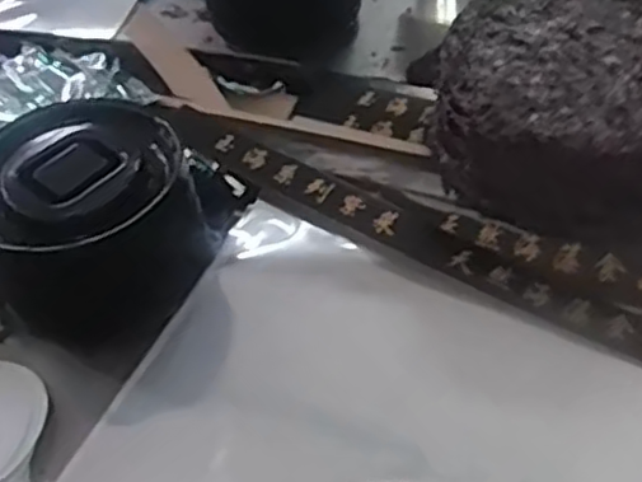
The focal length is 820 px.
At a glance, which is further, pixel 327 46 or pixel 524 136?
pixel 327 46

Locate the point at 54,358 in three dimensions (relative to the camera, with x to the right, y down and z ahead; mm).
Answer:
(-203, 89, 632)

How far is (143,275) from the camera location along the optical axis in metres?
0.65

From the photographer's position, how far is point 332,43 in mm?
822

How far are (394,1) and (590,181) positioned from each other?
1.347ft

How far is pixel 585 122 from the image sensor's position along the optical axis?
22.56 inches

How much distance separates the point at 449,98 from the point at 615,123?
12.0 cm

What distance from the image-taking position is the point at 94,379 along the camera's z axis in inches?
24.17

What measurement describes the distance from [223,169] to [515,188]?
0.792ft

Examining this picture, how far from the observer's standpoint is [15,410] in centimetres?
58.4

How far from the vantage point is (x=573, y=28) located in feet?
2.14

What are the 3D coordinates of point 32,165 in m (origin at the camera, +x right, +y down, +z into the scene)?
(-0.207, -0.054, 0.595)

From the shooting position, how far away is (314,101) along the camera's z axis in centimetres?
80.6

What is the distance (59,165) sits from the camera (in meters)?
0.59

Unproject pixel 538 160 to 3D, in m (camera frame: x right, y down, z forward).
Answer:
(0.153, -0.056, 0.575)

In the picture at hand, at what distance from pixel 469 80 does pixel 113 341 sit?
332 mm

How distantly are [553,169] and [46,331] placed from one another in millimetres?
401

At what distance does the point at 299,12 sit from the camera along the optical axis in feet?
2.64

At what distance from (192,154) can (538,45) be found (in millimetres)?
293
